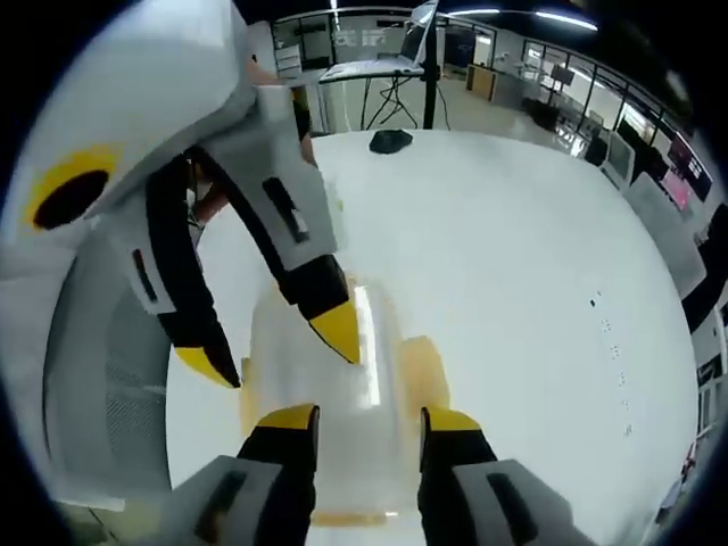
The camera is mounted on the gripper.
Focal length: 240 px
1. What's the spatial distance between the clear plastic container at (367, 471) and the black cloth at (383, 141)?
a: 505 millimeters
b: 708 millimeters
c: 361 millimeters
a: 505 millimeters
